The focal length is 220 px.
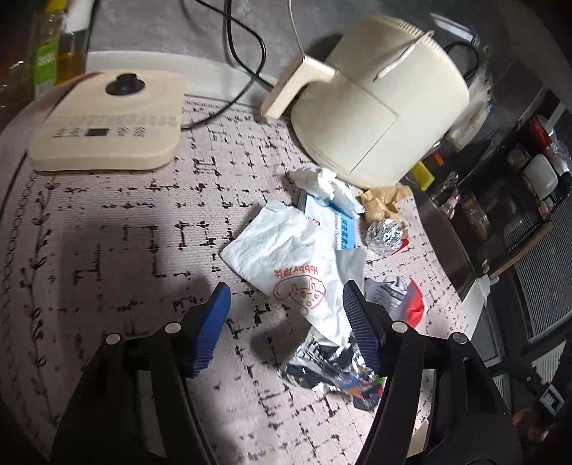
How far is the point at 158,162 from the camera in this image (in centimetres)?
16.0

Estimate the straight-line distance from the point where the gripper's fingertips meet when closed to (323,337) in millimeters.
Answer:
47

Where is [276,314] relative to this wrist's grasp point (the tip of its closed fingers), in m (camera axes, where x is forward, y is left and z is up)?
(0.027, 0.006, -0.030)

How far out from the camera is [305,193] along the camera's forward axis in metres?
0.226

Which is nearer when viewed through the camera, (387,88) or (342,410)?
(342,410)

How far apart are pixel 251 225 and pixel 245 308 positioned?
0.067 metres

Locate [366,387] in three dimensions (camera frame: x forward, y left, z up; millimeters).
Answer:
(118, -57, -112)

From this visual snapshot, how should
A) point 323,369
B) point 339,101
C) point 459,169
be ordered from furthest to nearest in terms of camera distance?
point 459,169
point 339,101
point 323,369

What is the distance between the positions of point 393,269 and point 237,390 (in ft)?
0.781

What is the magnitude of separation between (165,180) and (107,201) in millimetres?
58

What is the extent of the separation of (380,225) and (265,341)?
19.2cm

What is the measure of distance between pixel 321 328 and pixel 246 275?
0.067 m

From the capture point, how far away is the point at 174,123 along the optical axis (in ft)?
0.597

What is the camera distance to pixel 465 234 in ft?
1.805

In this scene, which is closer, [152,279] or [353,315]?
[353,315]

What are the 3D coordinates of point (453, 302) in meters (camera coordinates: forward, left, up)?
(0.302, -0.310, -0.136)

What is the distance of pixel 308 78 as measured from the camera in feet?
0.804

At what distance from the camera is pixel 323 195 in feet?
0.700

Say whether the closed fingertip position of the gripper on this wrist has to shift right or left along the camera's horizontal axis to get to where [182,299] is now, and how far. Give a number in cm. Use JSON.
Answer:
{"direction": "left", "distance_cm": 6.8}

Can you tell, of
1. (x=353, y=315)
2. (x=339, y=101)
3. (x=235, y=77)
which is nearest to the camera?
(x=353, y=315)

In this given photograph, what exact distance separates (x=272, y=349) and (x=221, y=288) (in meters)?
0.067

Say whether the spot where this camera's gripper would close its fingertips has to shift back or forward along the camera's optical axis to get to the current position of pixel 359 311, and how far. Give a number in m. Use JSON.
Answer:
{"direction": "back", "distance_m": 0.038}

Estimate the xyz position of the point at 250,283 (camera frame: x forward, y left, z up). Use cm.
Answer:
(16.2, 2.6, -4.2)

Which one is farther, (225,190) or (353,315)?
(225,190)

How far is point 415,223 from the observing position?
0.390m

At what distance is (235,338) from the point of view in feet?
0.434

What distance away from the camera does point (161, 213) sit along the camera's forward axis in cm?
15.6
